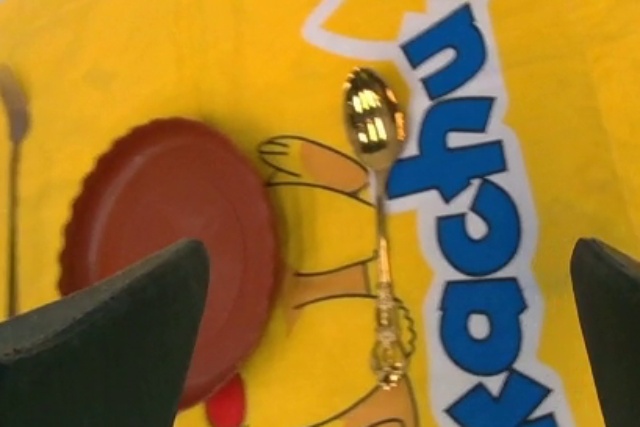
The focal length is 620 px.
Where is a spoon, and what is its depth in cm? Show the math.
Location: (374, 118)
Edges: (369, 69), (402, 376)
Span in pixels = √((402 − 369)² + (376 − 69)²) = 309 px
True span ≈ 15.8 cm
Distance from the camera = focal length × true span / span in pixels = 620 × 15.8 / 309 = 31.7 cm
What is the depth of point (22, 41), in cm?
48.6
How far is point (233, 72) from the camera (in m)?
0.386
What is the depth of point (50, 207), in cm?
43.9
